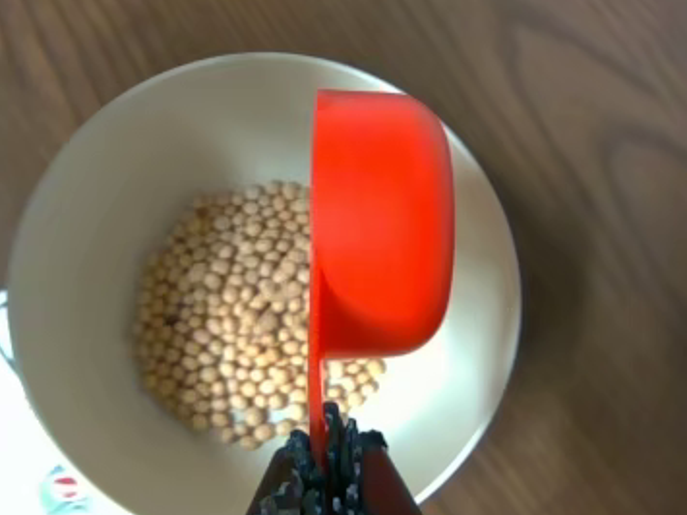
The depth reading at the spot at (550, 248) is 0.327 m.
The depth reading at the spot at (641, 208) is 0.339 m.
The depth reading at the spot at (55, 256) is 0.215 m.
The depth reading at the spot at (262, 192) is 0.274 m.
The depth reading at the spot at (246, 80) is 0.231 m.
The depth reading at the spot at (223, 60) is 0.223 m.
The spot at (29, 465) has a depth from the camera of 0.259 m.
